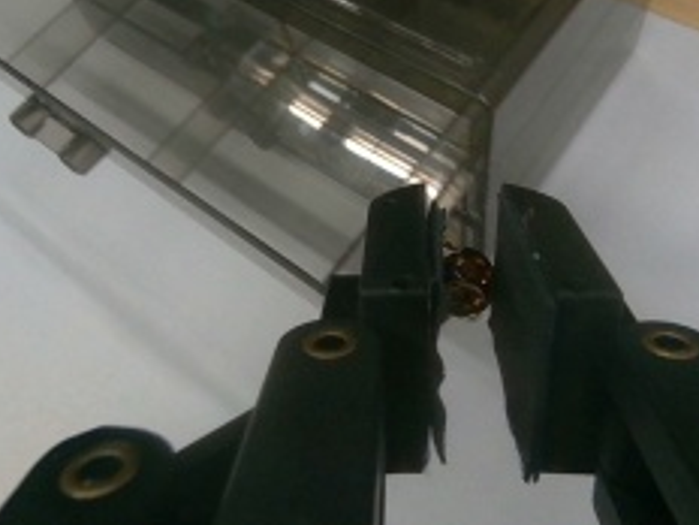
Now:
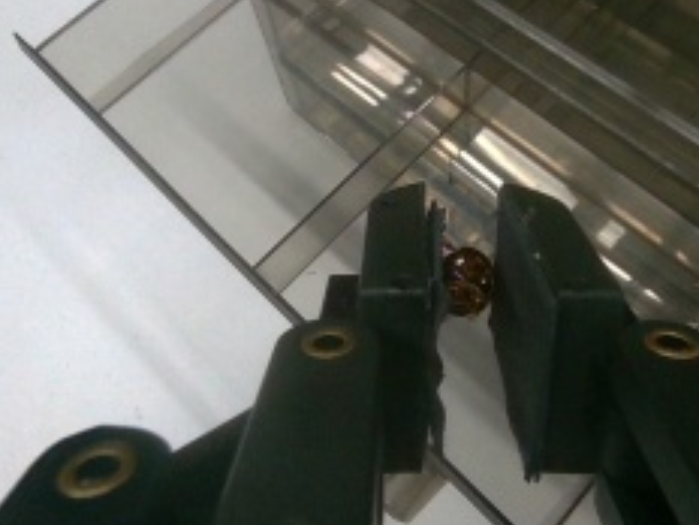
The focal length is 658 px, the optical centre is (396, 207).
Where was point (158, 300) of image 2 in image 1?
[5, 173]
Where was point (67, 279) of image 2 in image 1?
out of view
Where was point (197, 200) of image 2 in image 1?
hidden
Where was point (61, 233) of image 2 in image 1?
out of view
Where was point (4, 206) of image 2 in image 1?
out of view
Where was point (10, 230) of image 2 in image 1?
out of view
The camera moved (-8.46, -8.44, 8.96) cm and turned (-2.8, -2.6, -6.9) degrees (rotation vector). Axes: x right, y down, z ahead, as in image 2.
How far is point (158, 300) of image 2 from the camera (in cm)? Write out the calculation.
In image 1: (5, 173)
Lens distortion: small
Without the rotation = (5, 173) rotated by (2.8, 2.6, 6.9) degrees = (51, 98)
Disparity in y = 98 − 300 = -202 px
Pixels from centre = 98 − 207 = -109 px
Depth = (focal length × move down − pixels from centre × move ahead) ÷ disparity = (658 × (-8.44) − (-109) × 8.96) ÷ (-202) = (-5553.52 − (-976.64)) ÷ (-202) = -4576.88 ÷ (-202) = 22.7 cm
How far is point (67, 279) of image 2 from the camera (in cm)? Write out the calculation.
In image 1: out of view, so can't triangulate
Depth ≈ 23.1 cm
